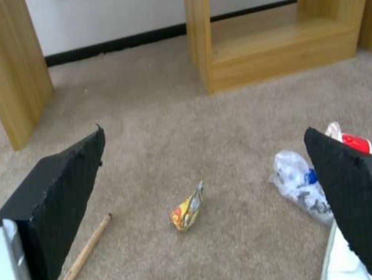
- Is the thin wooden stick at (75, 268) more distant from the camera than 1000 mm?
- No.
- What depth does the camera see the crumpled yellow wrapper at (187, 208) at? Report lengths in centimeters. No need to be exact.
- 53 cm.
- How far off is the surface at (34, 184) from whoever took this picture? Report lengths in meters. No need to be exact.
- 0.08 m.
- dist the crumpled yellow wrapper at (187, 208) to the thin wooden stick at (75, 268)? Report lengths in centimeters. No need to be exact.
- 24 cm.
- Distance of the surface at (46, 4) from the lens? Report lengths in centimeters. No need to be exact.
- 123 cm.
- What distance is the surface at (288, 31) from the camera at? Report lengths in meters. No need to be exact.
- 0.95 m.
